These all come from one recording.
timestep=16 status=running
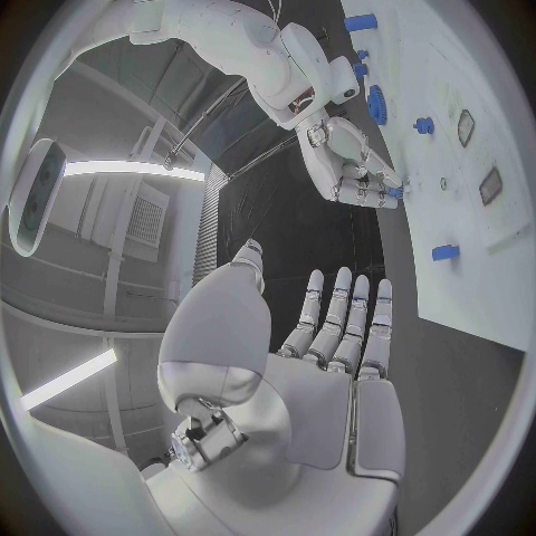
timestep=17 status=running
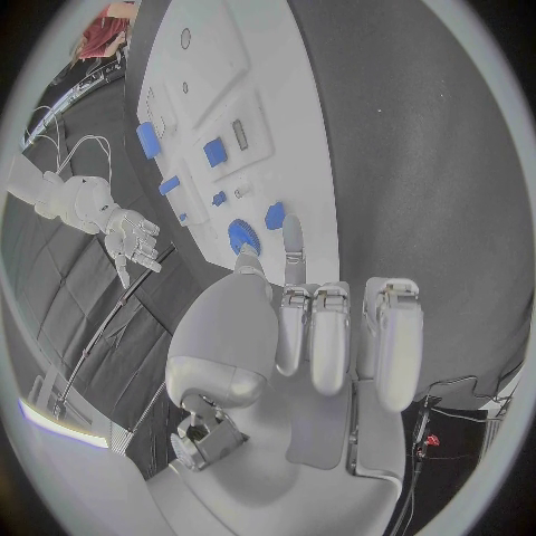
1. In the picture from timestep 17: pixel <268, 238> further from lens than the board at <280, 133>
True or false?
True
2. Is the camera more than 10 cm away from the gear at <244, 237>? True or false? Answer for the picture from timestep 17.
True
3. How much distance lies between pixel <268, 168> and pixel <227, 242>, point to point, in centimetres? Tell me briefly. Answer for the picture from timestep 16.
Just about 60.4 cm.
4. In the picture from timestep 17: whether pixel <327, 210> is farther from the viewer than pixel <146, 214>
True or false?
False
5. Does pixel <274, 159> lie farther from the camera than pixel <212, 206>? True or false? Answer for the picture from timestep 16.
False
